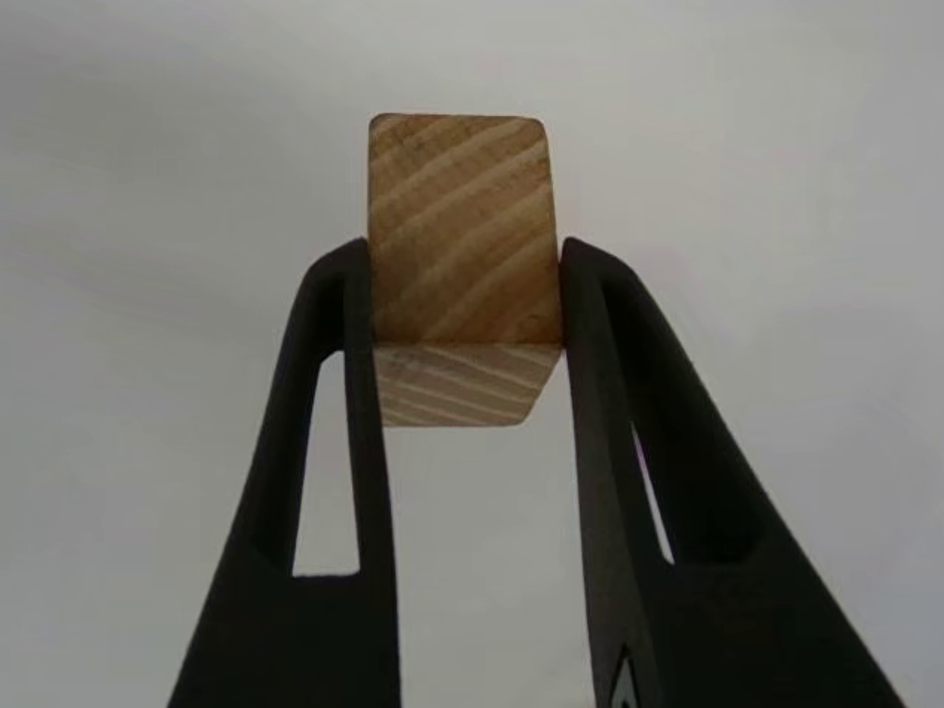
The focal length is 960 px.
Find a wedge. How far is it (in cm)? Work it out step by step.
Position in the image: (461, 237)
Endpoints: (372, 273), (557, 266)
Size in the image = √((557 - 372)² + (273 - 266)²) = 185 px
Physical size ≈ 2.4 cm
Distance = focal length × physical size / size in the image = 960 × 2.4 / 185 = 12.5 cm
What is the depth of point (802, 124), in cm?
30.1
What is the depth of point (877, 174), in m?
0.311
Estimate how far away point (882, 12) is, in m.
0.294
